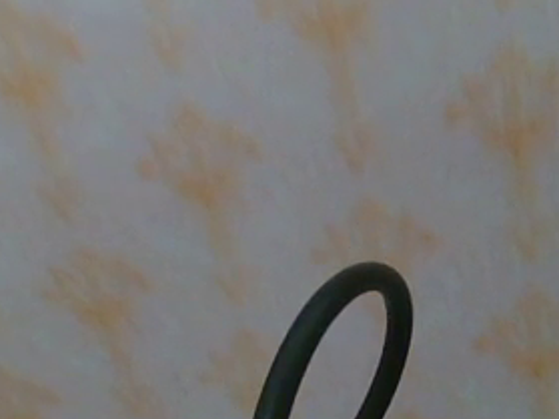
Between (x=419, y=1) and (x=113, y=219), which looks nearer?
(x=419, y=1)

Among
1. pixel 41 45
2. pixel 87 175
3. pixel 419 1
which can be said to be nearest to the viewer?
pixel 419 1

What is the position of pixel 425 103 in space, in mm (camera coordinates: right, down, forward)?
(64, -47, 345)

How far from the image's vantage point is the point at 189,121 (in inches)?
14.10

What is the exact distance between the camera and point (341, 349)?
399 mm

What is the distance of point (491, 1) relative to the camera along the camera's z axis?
1.069ft

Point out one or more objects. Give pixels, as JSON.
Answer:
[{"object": "black cable", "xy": [297, 357]}]

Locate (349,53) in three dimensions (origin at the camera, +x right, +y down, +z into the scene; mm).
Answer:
(30, -68, 340)

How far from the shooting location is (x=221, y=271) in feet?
1.271

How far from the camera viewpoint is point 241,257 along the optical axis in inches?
15.10

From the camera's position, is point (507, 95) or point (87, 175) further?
point (87, 175)

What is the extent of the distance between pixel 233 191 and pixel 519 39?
144 mm

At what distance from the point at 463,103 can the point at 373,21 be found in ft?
0.176

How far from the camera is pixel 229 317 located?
39.7cm

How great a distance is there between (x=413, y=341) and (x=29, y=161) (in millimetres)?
208

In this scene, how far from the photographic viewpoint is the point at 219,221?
37.6cm

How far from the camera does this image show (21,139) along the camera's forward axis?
36.8 cm

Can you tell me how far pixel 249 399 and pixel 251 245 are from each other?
9.1cm
